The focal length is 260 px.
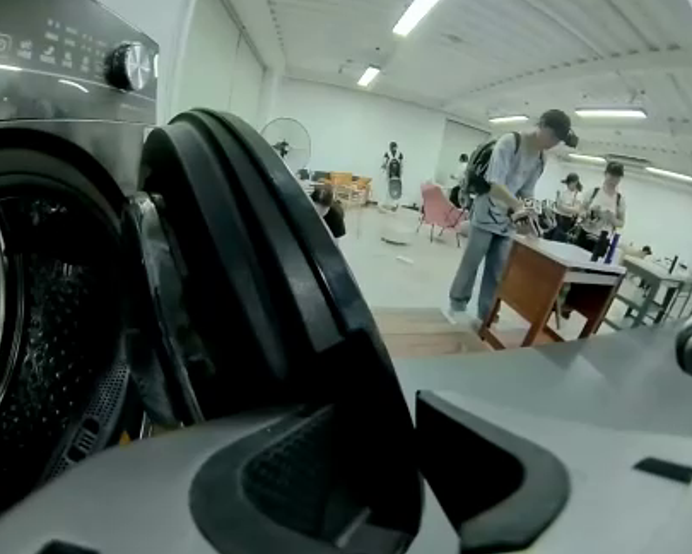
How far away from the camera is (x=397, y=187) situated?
5179 mm

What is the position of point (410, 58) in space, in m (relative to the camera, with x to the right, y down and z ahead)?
(1.019, -3.783, 3.543)

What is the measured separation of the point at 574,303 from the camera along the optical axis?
1.333m

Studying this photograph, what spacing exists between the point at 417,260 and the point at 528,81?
11.566 ft

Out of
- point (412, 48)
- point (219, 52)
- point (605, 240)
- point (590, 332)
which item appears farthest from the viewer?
point (412, 48)

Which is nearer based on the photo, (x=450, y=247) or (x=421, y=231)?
(x=450, y=247)

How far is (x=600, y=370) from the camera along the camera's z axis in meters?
0.928

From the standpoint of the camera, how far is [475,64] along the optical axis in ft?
10.211

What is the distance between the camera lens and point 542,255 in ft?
3.555

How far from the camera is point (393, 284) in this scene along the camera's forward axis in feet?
7.925

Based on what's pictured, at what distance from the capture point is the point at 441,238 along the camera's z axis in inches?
170.62

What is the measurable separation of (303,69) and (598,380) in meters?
6.599

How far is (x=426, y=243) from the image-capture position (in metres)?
3.867

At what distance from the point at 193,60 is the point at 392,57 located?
3378 millimetres

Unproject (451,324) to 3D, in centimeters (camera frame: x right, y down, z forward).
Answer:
(68.8, 31.5, 159.2)

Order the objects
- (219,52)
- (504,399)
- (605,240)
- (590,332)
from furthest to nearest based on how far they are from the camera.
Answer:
(219,52) → (590,332) → (605,240) → (504,399)

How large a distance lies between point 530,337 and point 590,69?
3.615 m

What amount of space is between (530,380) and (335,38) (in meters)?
5.033

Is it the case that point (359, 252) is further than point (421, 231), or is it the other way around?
point (421, 231)

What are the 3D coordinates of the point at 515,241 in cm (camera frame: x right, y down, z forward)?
(95.8, -19.7, 127.6)

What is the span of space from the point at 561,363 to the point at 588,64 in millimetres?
3756

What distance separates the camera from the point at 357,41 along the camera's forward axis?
3305 millimetres

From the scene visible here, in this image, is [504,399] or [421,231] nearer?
[504,399]
